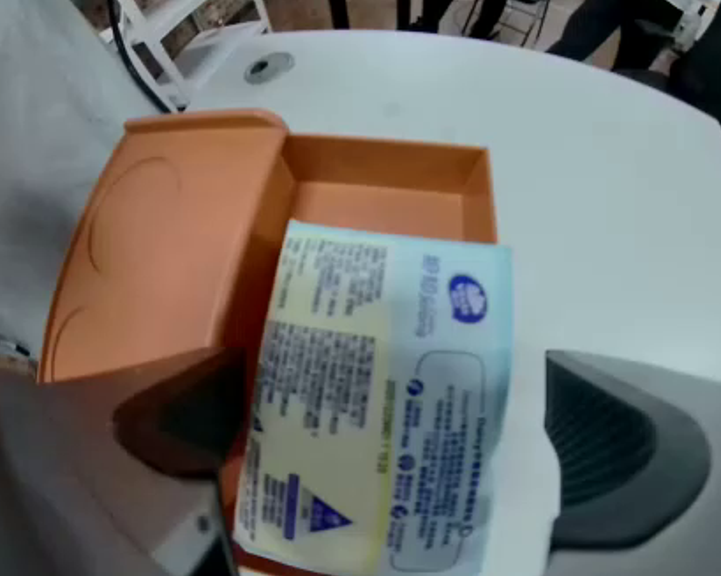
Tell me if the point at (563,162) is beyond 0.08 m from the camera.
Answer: yep
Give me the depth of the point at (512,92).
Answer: 19.0 cm
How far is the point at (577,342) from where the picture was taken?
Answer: 14.4 cm
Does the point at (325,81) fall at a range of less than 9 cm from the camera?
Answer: nope
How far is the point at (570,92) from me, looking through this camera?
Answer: 18.1 cm
